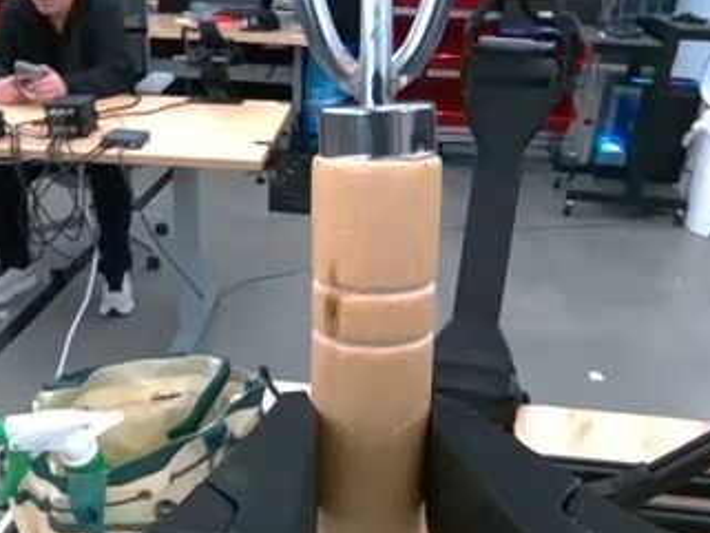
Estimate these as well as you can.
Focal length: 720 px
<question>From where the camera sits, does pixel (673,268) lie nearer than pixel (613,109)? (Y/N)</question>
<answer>Y</answer>
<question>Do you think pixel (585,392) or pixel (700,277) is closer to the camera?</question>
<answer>Pixel (585,392)</answer>
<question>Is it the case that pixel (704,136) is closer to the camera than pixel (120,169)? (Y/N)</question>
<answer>N</answer>
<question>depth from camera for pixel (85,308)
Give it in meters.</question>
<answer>2.6 m</answer>
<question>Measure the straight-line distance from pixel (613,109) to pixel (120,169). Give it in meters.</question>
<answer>2.9 m</answer>
